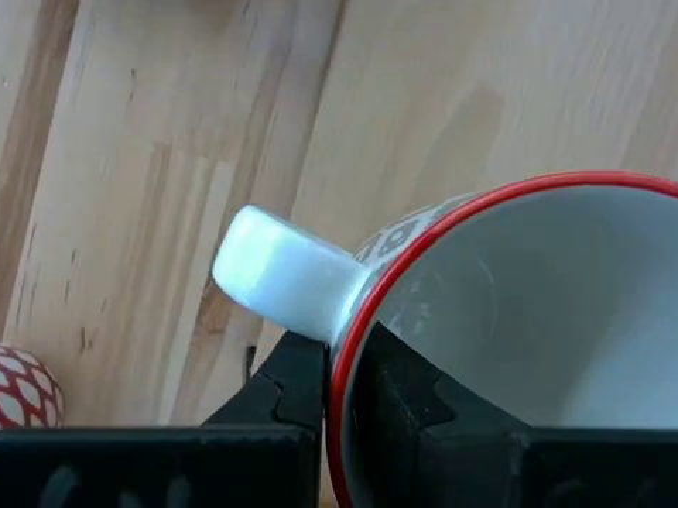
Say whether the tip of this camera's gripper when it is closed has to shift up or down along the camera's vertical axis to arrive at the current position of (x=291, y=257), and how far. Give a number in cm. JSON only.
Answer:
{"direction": "up", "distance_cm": 1.9}

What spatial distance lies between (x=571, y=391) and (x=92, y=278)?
20.2cm

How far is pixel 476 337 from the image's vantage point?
13.0 cm

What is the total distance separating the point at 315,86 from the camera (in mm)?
223

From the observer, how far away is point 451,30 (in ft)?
0.62

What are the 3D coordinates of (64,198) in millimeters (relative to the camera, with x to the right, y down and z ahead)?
(-131, -27, 206)

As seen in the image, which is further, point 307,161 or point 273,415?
point 307,161

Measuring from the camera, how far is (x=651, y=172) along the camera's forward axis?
8.33 inches

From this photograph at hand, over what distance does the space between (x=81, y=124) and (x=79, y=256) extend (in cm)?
6.2

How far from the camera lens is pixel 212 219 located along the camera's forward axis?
22.1cm

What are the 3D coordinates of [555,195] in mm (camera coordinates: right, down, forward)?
(40, -11, 89)

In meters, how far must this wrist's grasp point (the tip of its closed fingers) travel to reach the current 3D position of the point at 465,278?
0.04

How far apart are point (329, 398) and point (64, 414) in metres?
0.20

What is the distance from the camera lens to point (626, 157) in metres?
0.21

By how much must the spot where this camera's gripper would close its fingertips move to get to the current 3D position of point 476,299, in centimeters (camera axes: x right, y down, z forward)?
(3.7, -0.7, 1.8)

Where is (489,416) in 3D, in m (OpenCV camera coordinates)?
(0.020, 0.022, 0.064)

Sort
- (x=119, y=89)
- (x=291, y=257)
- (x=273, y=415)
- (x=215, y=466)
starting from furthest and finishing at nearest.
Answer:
(x=119, y=89) → (x=291, y=257) → (x=273, y=415) → (x=215, y=466)

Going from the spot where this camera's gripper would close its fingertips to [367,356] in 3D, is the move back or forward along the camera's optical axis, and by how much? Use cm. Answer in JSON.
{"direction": "back", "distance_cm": 2.7}

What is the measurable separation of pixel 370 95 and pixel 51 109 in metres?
0.15

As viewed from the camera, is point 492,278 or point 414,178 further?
point 414,178

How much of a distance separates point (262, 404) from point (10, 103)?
21.5 cm

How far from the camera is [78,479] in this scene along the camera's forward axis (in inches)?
1.31

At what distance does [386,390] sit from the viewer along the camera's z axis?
7.3cm

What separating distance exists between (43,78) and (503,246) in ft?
0.69

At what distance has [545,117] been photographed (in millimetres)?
199

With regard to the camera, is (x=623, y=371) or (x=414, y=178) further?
(x=414, y=178)

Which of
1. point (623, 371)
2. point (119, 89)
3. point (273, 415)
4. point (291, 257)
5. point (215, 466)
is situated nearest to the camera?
point (215, 466)
